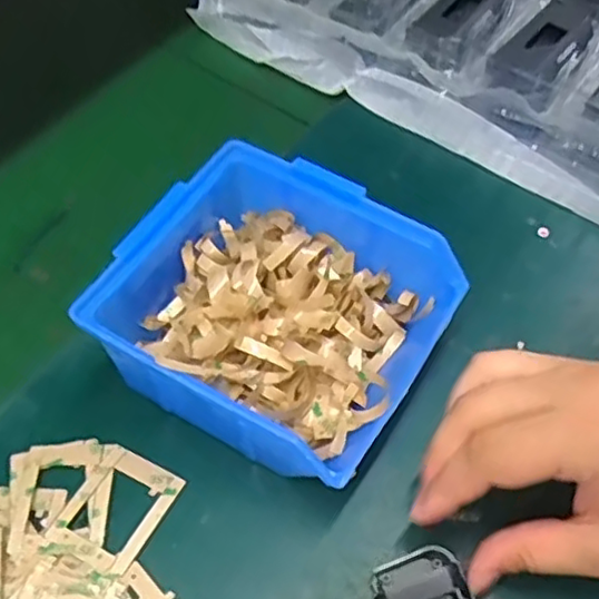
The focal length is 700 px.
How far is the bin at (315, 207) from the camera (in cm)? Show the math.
Endpoints: (127, 235), (404, 399)
Actual span ≈ 14.9 cm
Apparent span = √((404 − 127)² + (399 − 235)²) = 322 px
Depth = focal length × actual span ÷ apparent span = 700 × 14.9 ÷ 322 = 32.4 cm
